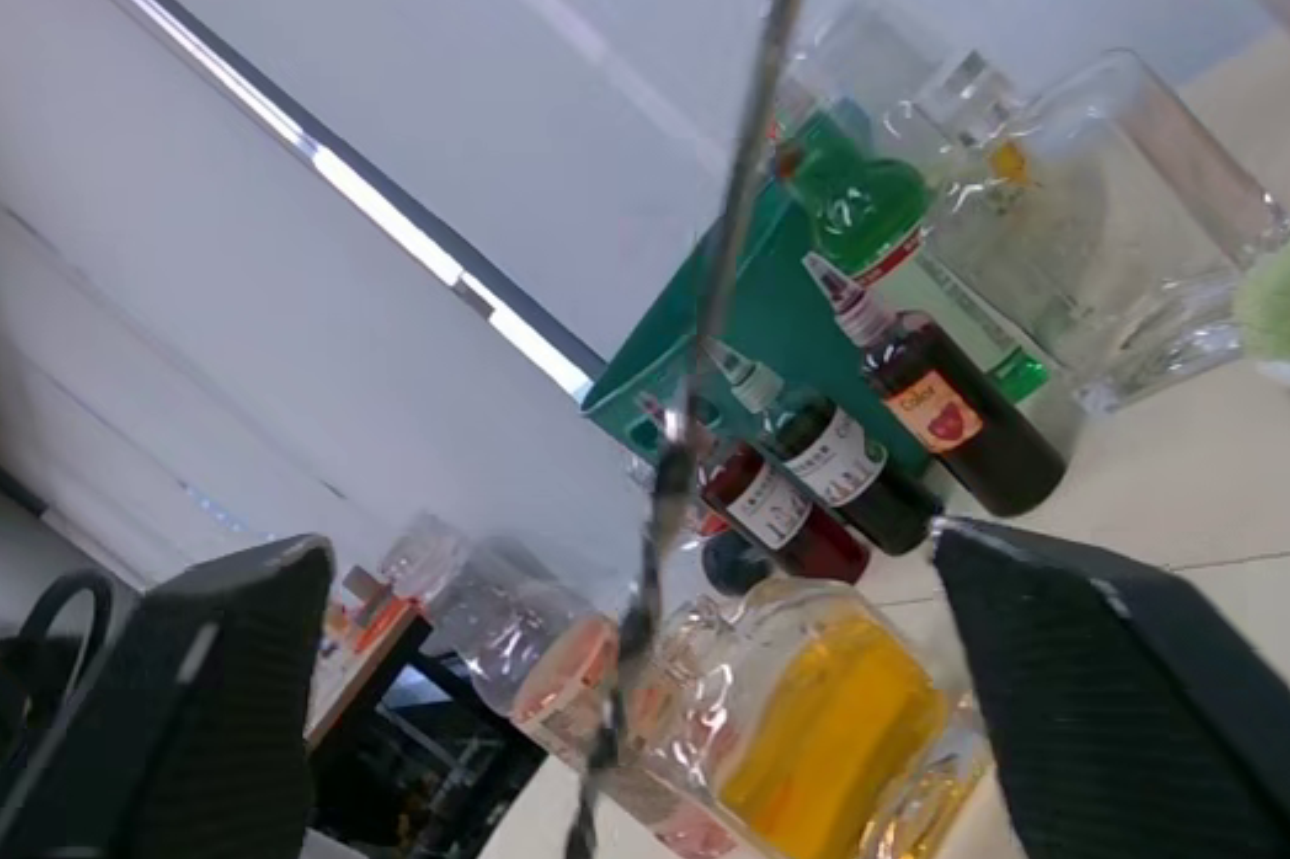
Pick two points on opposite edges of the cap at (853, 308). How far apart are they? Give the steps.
Physical span ~ 4.6 cm
Opposite edges: (806, 260), (880, 335)
Span in the image = sqrt((880 - 806)**2 + (335 - 260)**2) = 105 px
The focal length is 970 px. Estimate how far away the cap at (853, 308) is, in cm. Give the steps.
Depth = focal length * physical span / span in the image = 970 * 4.6 / 105 = 42.5 cm
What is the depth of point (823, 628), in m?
0.333
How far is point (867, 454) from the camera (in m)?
0.466
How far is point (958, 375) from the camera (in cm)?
40.9
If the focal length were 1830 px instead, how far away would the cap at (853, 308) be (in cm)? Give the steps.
Depth = focal length * physical span / span in the image = 1830 * 4.6 / 105 = 80.2 cm
